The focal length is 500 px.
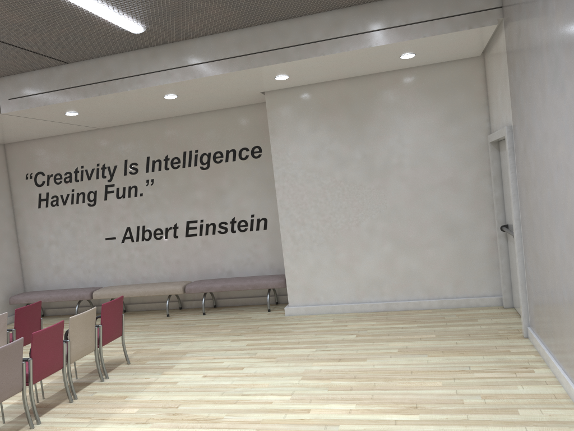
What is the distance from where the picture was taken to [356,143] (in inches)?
292

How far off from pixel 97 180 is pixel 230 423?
652 centimetres

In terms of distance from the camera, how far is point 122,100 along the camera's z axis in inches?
281

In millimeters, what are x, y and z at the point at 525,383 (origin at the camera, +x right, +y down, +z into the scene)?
(2154, 1512, 4489)

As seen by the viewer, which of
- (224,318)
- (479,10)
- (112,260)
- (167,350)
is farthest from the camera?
(112,260)

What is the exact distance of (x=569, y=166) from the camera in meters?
3.63

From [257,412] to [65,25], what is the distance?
4468mm

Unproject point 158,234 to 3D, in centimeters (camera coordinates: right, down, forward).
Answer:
(-239, 34, 927)

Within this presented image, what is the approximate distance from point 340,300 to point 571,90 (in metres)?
4.89

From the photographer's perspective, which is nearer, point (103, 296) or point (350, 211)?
point (350, 211)

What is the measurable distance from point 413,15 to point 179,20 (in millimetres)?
2646

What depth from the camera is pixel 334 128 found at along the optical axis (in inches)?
294

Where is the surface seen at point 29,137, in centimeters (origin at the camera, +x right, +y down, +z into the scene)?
(-488, -149, 941)

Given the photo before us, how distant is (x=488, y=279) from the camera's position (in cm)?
710

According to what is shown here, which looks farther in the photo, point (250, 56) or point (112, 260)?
point (112, 260)

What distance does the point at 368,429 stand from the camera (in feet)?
13.1

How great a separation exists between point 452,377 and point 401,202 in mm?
3068

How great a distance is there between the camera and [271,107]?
7.68 meters

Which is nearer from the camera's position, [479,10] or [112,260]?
[479,10]

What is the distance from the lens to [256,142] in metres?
8.66

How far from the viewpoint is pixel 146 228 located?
9.33 meters

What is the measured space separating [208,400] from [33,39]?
4.45 meters

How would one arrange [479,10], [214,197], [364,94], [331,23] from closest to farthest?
[479,10]
[331,23]
[364,94]
[214,197]
